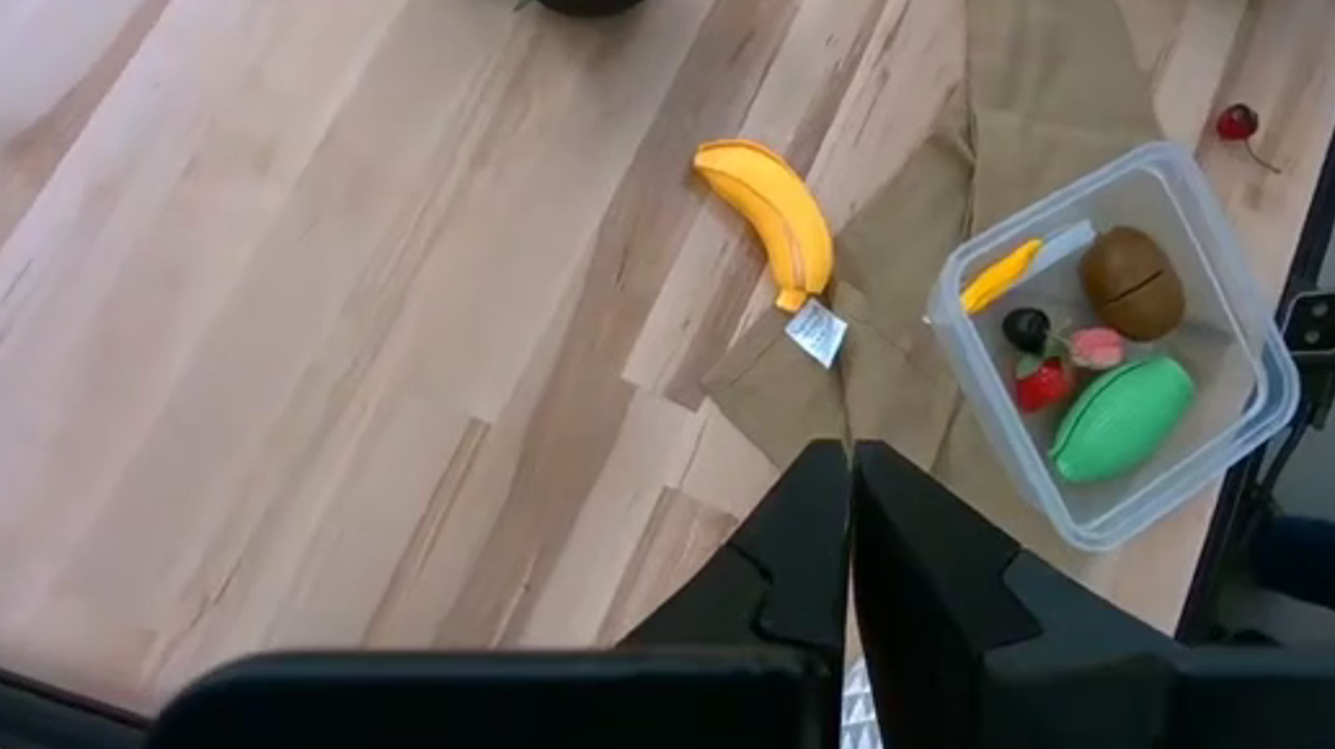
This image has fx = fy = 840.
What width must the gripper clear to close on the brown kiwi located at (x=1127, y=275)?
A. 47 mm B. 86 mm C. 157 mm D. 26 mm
A. 47 mm
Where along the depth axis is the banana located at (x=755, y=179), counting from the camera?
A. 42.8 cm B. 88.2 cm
A. 42.8 cm
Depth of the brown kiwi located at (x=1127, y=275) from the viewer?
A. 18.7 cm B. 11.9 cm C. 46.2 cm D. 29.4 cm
C. 46.2 cm
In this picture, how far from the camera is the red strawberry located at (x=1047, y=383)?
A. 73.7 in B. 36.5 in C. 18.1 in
C. 18.1 in
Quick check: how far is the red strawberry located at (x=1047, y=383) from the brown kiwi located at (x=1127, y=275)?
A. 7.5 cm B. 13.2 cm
A. 7.5 cm
